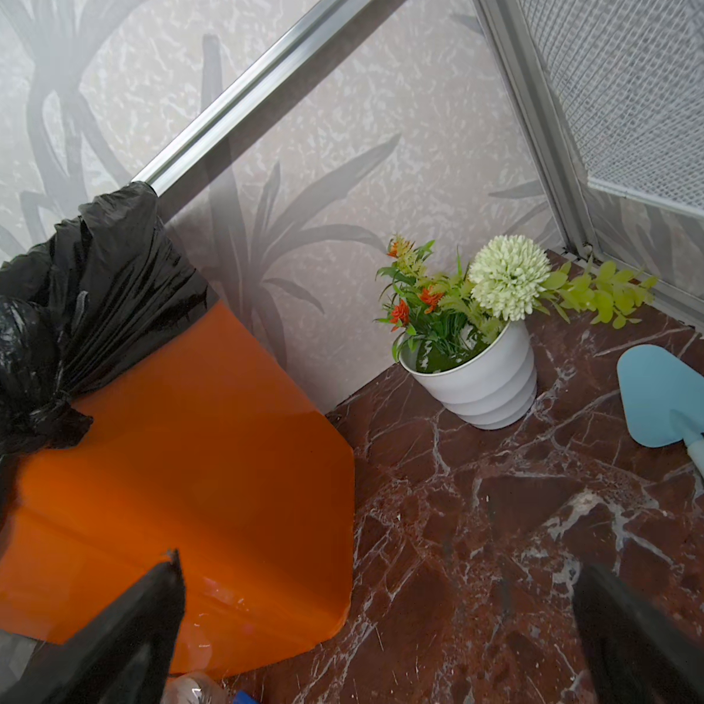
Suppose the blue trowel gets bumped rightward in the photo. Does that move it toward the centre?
no
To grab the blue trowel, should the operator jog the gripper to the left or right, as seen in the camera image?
right
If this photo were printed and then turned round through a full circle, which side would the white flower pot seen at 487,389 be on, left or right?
right
